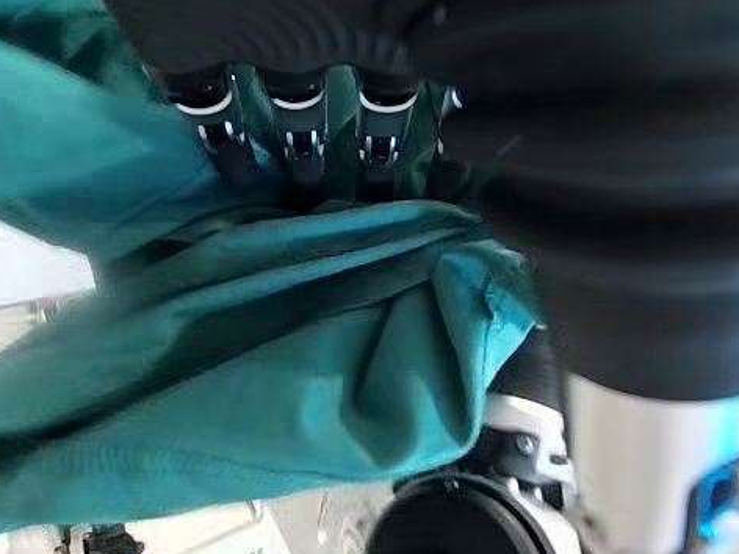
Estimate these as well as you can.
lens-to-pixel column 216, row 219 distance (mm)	148
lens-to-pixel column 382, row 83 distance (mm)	113
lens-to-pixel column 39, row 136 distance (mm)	122
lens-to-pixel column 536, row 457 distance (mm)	239
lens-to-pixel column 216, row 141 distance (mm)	132
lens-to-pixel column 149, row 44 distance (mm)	94
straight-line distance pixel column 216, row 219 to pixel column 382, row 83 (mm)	67
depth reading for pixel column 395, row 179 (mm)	149
